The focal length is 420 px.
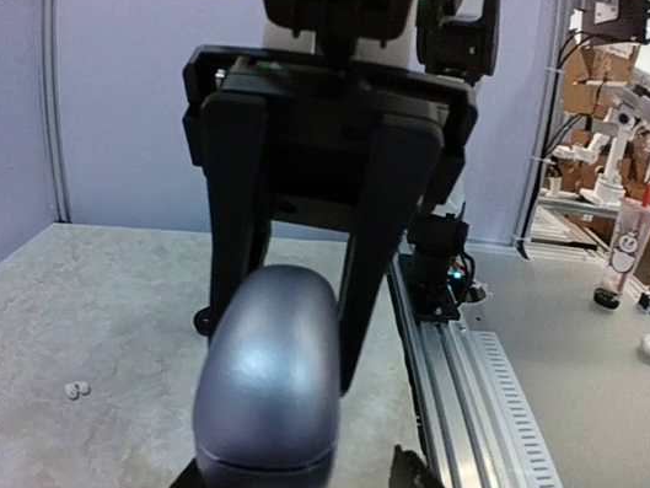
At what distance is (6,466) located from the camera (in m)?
0.275

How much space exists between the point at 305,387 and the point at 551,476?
1.324ft

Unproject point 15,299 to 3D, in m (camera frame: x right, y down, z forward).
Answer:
(-0.475, 0.082, 0.517)

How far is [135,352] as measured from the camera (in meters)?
0.459

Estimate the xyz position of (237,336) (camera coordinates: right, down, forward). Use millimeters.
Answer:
(-16, 17, 77)

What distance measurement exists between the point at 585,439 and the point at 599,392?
3.86 inches

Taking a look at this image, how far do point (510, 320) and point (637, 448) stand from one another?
277mm

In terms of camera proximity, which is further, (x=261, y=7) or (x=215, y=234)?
(x=261, y=7)

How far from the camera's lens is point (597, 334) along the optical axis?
1.842ft

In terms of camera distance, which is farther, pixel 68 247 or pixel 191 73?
pixel 68 247

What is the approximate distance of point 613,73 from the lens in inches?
118.16

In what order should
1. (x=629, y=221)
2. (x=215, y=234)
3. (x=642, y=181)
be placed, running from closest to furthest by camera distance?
(x=215, y=234) → (x=629, y=221) → (x=642, y=181)

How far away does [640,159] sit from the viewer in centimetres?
317.1

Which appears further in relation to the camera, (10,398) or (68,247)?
(68,247)

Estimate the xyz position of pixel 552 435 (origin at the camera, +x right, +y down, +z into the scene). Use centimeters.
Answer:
(25.2, 20.7, 38.0)

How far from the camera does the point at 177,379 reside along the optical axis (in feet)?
1.407

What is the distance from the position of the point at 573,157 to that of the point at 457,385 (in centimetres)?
102.4

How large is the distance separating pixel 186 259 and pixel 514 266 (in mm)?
611

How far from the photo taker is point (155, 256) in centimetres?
68.6

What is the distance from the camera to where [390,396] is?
0.435m

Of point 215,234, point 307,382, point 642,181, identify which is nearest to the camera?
point 307,382

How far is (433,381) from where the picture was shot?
467 mm

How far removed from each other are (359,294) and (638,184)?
4.426 metres
